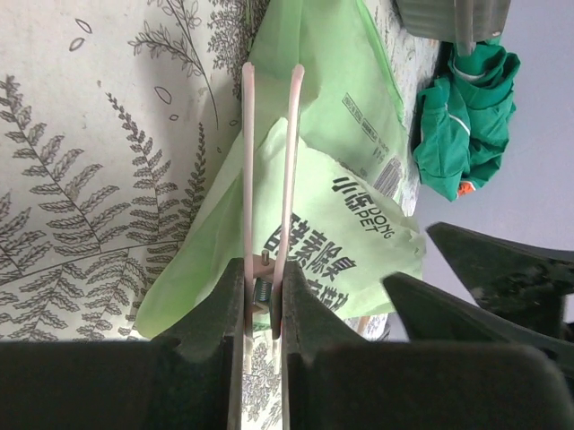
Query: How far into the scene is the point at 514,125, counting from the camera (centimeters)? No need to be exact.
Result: 73 centimeters
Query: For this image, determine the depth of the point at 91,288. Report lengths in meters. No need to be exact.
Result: 0.12 meters
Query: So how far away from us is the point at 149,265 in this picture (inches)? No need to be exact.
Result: 6 inches
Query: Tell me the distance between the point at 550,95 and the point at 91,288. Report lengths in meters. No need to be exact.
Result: 0.83 meters
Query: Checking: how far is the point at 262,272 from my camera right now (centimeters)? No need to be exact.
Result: 13 centimeters
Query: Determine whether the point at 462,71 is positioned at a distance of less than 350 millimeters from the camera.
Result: No
